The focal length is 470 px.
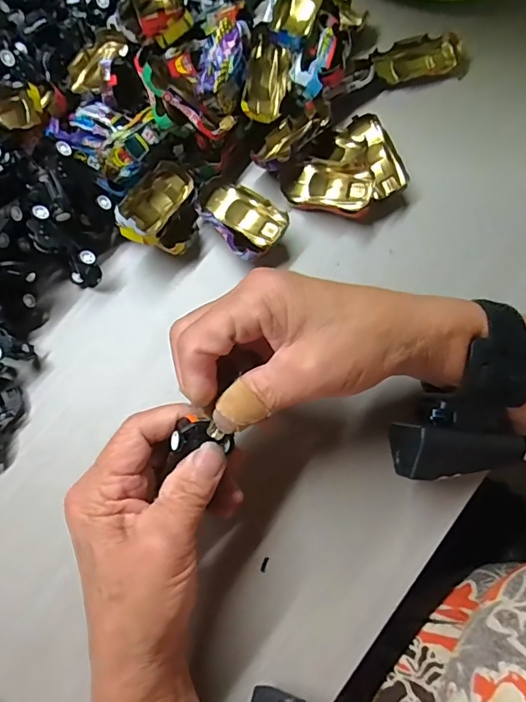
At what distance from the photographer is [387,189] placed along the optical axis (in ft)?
1.106

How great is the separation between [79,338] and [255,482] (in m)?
0.154

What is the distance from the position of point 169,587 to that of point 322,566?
0.374 ft

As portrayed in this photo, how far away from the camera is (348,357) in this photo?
0.669 feet

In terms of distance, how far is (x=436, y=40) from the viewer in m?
0.364

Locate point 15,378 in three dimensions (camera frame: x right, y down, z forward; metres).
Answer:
(-0.166, 0.018, 0.318)

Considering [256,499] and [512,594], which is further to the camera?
[256,499]

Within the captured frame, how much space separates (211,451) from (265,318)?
0.075m

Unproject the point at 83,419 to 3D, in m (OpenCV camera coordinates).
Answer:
(-0.118, 0.045, 0.312)

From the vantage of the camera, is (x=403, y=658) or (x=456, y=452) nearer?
(x=456, y=452)

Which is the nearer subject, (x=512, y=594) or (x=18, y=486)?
(x=512, y=594)

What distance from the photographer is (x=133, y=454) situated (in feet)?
0.741

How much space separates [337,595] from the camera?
11.00 inches

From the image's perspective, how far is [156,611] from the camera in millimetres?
203

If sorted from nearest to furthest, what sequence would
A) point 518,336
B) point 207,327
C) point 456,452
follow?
point 207,327
point 518,336
point 456,452

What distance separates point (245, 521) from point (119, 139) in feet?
0.831

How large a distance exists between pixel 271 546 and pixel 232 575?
0.094 feet

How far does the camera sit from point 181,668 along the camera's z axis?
0.233 meters

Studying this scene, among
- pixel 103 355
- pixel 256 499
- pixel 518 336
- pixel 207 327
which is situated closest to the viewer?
pixel 207 327

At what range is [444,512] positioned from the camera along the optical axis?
0.285 metres

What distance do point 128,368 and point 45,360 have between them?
5.6cm

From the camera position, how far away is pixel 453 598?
0.329 meters

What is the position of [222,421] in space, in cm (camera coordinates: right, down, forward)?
(-1.9, 3.3, 22.5)
